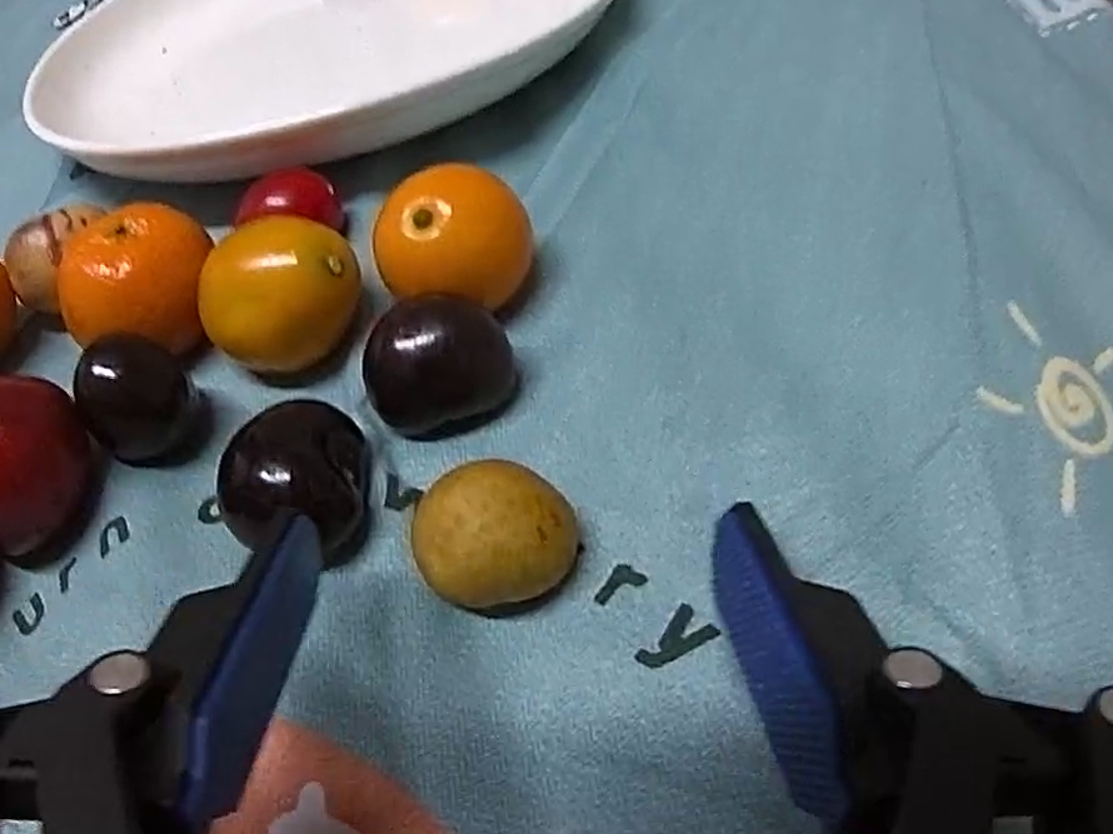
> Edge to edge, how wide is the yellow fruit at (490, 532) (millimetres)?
around 29 mm
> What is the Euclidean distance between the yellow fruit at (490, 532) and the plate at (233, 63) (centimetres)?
around 26.4 cm
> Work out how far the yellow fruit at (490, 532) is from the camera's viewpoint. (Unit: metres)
around 0.126 m
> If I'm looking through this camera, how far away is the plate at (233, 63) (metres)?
around 0.307 m
